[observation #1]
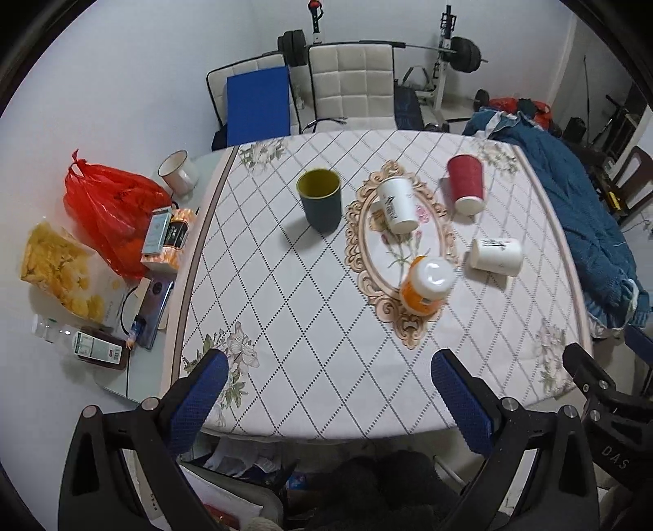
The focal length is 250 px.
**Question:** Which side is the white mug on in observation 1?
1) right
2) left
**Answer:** 2) left

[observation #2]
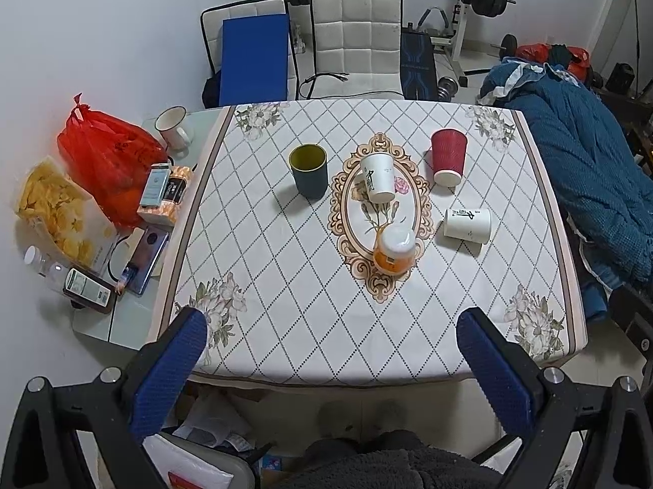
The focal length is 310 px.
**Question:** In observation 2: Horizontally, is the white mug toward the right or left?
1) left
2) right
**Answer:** 2) right

